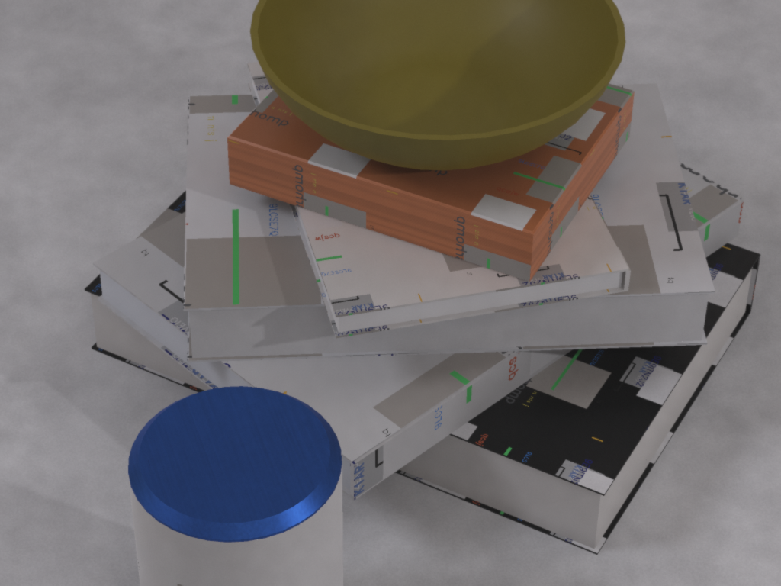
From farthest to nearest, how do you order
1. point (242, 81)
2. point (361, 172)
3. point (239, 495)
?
point (242, 81)
point (361, 172)
point (239, 495)

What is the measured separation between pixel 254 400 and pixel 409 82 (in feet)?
0.601

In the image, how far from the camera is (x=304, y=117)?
2.516ft

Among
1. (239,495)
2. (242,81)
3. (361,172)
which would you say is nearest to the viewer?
(239,495)

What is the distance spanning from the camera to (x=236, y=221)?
83.0cm

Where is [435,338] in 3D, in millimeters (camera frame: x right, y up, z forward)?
(18, -18, 809)

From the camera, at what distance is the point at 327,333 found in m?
0.804

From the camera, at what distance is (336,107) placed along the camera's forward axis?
820 mm

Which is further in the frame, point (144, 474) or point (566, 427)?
point (566, 427)

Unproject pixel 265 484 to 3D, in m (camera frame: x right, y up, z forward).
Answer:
(-0.042, -0.065, 0.683)

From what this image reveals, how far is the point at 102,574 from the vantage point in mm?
797

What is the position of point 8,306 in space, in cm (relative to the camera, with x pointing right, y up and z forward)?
(-17.4, -0.6, 91.7)

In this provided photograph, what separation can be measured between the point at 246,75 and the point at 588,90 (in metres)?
0.301

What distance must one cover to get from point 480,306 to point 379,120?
0.089 meters

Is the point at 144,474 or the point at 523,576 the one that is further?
the point at 523,576

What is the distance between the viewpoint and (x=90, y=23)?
109.2cm

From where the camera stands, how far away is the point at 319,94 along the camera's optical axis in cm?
81.9

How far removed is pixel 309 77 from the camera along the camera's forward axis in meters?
0.822

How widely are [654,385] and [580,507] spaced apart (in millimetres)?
66

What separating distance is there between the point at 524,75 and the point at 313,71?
0.288 feet

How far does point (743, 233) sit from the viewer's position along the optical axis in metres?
0.962

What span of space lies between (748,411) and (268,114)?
0.244m
